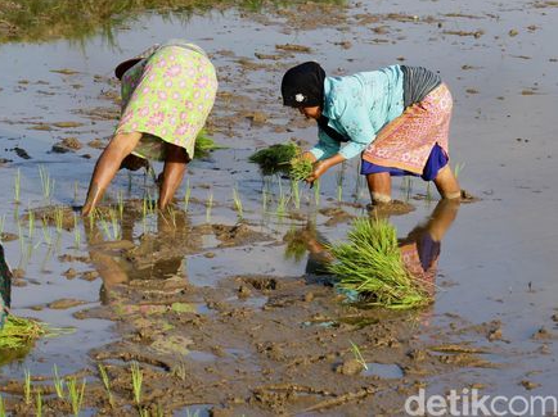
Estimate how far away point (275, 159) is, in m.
16.69
